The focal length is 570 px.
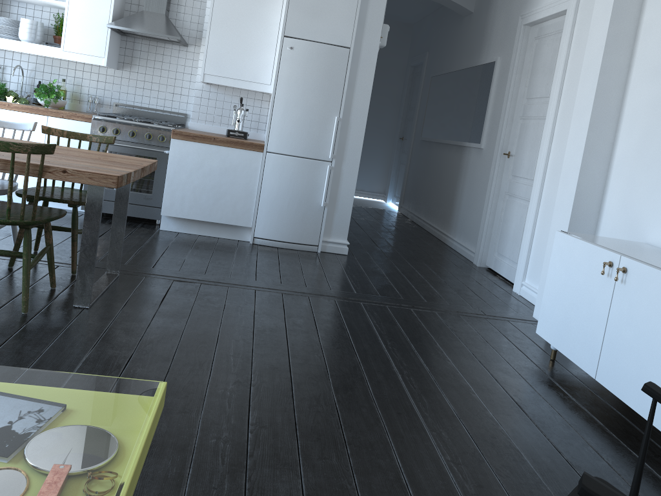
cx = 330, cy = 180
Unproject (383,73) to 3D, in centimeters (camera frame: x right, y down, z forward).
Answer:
(92, -185, 985)

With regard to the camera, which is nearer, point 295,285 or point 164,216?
point 295,285

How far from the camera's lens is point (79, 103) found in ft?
18.0

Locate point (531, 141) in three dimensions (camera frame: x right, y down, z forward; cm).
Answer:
(178, -34, 502)

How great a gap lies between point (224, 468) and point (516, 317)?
2752 mm

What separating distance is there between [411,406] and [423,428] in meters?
0.17

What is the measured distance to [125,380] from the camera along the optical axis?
22.5 feet

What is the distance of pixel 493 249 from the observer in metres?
5.46

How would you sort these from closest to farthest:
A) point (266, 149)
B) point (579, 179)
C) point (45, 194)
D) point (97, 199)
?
point (97, 199), point (45, 194), point (579, 179), point (266, 149)

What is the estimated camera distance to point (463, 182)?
20.9 ft

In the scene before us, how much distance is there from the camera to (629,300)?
2.56m

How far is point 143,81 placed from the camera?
218 inches

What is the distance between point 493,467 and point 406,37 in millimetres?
8564

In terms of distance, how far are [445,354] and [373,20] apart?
3011mm

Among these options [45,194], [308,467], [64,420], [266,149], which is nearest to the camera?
[308,467]

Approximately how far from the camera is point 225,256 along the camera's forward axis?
14.4 feet

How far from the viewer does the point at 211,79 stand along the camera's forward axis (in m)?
5.10

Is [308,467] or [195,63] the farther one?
[195,63]

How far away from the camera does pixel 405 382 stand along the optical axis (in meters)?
2.62

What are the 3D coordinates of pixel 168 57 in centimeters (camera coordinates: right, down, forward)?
(-157, -119, 553)

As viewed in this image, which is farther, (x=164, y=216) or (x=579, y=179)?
(x=164, y=216)

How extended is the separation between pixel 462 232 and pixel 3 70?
4.87m

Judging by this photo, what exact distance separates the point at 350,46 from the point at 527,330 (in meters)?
2.67
